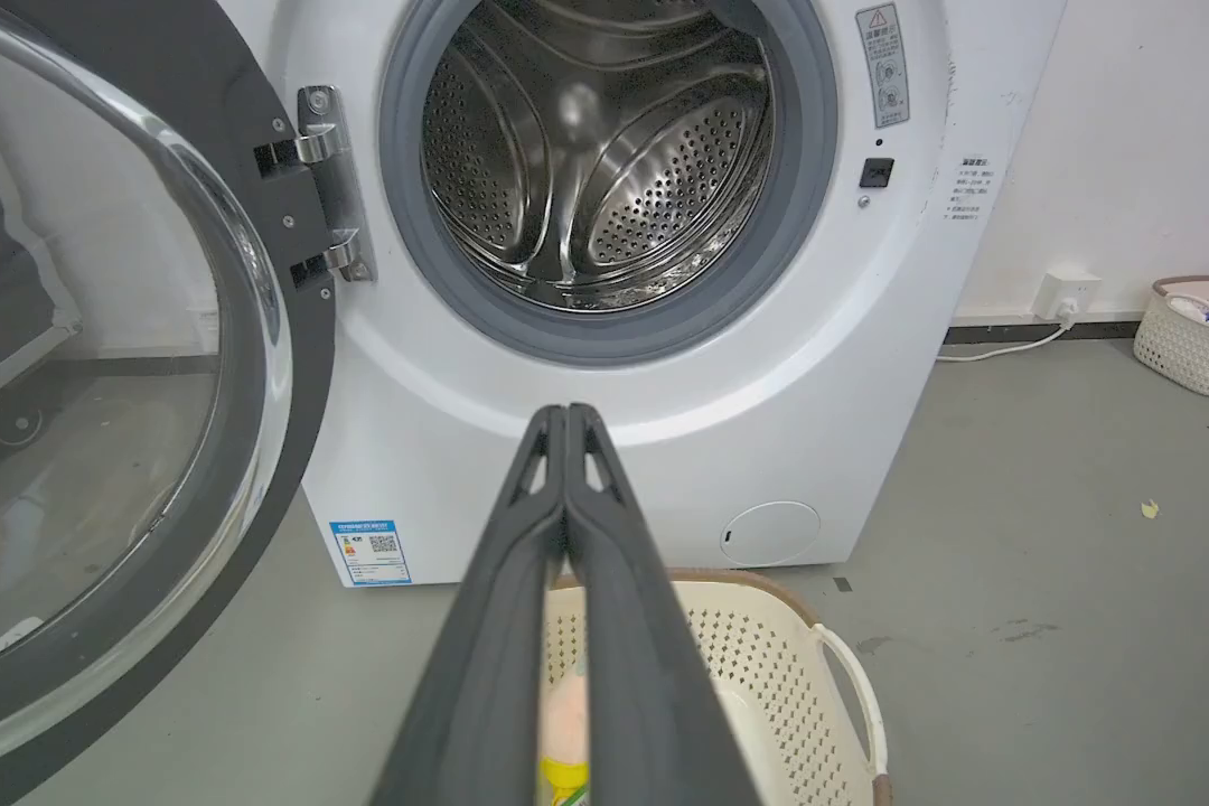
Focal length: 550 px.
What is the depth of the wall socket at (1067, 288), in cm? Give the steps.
True size ≈ 10.9 cm
Edge pixels: (1054, 319), (1077, 267)
Size in pixels = √((1077 − 1054)² + (319 − 267)²) = 57 px
Depth = focal length × true size / size in pixels = 550 × 10.9 / 57 = 105.2 cm
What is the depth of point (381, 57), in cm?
35.7
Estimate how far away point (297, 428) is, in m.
0.388
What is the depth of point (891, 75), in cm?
37.1
